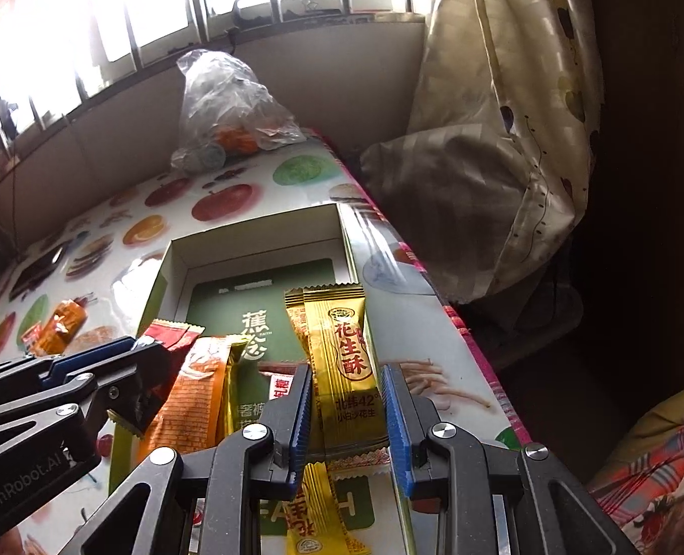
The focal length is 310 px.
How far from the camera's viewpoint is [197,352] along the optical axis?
163mm

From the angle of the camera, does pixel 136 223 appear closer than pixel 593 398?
Yes

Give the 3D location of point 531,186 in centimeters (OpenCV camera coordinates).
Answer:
(31.2, -15.5, 42.6)

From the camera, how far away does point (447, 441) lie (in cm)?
7.0

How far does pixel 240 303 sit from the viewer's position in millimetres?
221

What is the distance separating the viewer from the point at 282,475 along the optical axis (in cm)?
6.5

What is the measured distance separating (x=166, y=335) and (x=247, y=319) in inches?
2.87

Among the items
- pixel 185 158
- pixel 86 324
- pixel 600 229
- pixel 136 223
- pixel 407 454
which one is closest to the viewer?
pixel 407 454

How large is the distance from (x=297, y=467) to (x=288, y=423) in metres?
0.01

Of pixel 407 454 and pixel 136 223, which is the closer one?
pixel 407 454

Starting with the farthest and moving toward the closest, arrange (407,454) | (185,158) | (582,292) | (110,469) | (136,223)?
(582,292) → (185,158) → (136,223) → (110,469) → (407,454)

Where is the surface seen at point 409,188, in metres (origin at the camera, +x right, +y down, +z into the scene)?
(0.121, -0.161, 0.534)

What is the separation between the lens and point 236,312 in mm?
215

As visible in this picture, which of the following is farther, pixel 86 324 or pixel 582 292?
pixel 582 292

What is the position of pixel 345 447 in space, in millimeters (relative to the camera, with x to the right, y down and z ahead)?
(1, 61, 100)

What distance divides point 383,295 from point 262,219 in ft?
0.37

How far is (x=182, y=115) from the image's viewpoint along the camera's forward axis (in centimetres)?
38.3

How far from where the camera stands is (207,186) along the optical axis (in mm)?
405

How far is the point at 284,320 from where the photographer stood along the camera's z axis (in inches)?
8.06

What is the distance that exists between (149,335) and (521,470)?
0.17 m

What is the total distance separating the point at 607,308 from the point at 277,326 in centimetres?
73.0

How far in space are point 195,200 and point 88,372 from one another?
1.115 feet

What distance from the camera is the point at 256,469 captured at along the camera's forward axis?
0.07 m
